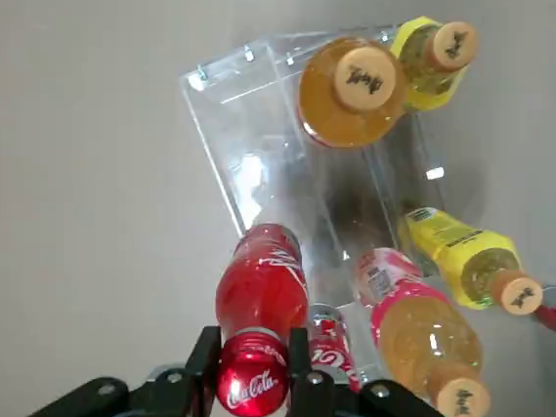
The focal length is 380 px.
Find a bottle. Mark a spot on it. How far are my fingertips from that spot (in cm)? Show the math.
Where the fingertips would meet: pixel (256, 347), depth: about 15.6 cm
Bottle: pixel (262, 289), depth: about 17.8 cm
Ahead = object depth - fingertip depth = 17.8 - 15.6 = 2.2 cm
Right of the fingertips: about 0.2 cm
Down from the fingertips: about -2.0 cm
Straight-line distance = sqrt(ahead^2 + right^2 + down^2) = sqrt(2.2^2 + 0.2^2 + (-2.0)^2) = 3.0 cm
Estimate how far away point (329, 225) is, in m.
0.491
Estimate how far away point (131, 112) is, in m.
0.479
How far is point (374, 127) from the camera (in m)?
0.216
